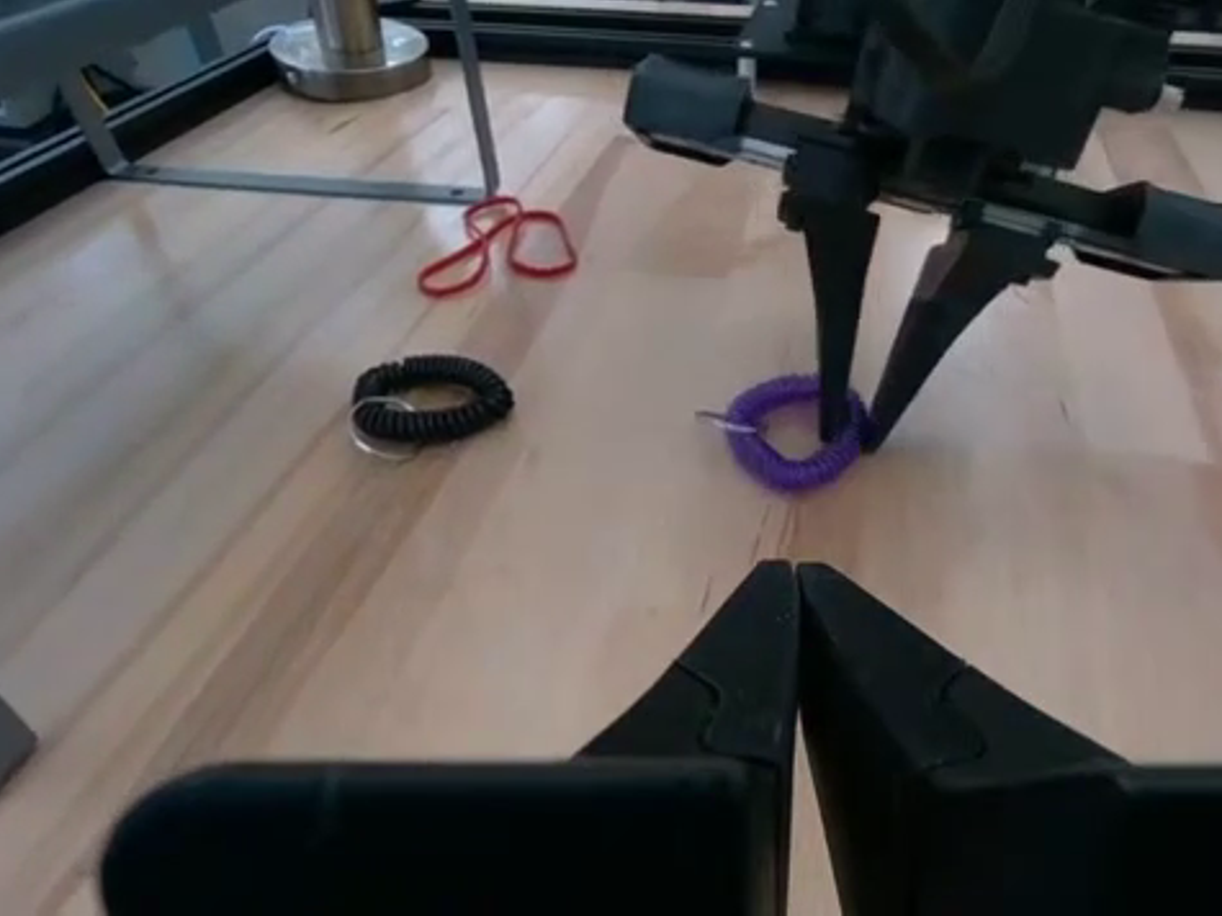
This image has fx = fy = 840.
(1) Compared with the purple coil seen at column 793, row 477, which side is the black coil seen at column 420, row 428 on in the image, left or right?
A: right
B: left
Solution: B: left
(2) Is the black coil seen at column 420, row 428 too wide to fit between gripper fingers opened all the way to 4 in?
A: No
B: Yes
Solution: A: No
